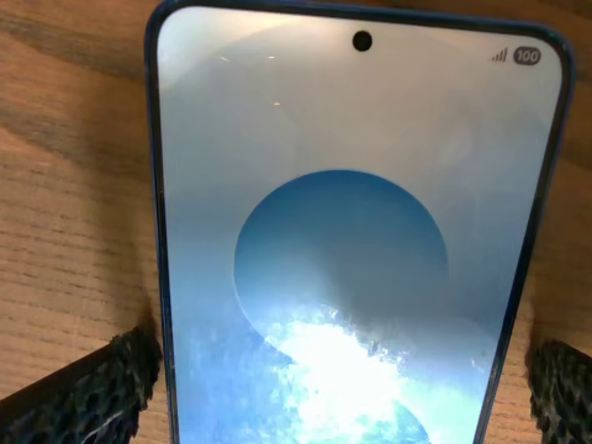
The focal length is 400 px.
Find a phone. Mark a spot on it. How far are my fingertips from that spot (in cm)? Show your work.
Where the fingertips would meet: at (338, 364), depth ≈ 9.5 cm
Phone: at (357, 123), depth ≈ 7.8 cm
Ahead = object depth - fingertip depth = 7.8 - 9.5 = -1.7 cm
Right of the fingertips ≈ 0.4 cm
Down from the fingertips ≈ -5.3 cm
Straight-line distance = √(ahead² + right² + down²) = √((-1.7)² + 0.4² + (-5.3)²) = 5.6 cm
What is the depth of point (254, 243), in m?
0.085
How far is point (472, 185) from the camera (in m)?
0.083
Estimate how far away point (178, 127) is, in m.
0.078
